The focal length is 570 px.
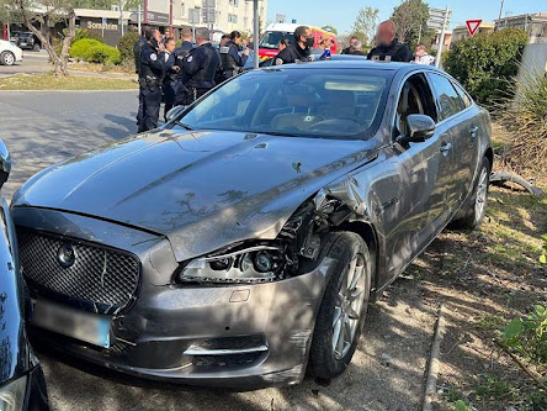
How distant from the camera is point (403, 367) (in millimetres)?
3257

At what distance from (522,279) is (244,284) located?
3.07 m

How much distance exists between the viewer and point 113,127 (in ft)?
35.4

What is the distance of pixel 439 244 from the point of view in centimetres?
540

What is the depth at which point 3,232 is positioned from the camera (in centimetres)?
222

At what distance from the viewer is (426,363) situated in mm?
3313

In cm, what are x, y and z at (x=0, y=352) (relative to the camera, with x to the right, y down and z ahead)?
(-81, 44, 165)

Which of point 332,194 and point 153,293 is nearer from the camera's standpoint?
point 153,293

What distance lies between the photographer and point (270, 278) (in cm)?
251

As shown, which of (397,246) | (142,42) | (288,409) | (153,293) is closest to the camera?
(153,293)

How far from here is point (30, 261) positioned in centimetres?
264

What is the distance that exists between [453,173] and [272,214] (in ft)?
8.33

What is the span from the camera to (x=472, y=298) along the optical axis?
4255mm

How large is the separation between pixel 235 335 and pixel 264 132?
174cm

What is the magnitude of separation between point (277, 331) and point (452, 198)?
2.73m

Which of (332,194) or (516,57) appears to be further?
(516,57)

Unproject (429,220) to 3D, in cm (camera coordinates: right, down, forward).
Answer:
(112, 11, 417)

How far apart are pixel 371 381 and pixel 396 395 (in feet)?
0.52

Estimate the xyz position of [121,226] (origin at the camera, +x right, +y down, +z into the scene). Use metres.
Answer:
(-0.68, 0.09, 2.50)

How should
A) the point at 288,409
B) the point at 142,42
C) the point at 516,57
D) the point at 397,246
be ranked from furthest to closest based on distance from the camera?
the point at 516,57 > the point at 142,42 > the point at 397,246 > the point at 288,409

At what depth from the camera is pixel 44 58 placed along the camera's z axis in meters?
37.7

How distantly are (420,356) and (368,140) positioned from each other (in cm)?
134

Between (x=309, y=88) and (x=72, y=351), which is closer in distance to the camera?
(x=72, y=351)
